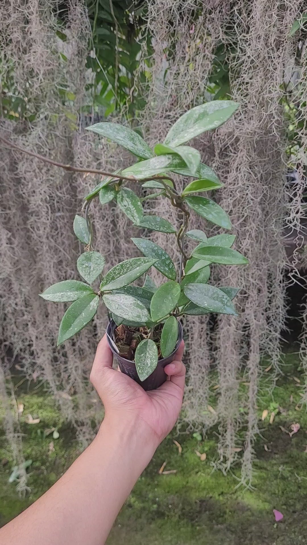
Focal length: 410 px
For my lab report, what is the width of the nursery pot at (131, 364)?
9.5 cm
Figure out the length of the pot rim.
9.2 cm
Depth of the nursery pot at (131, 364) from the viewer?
49.2 cm
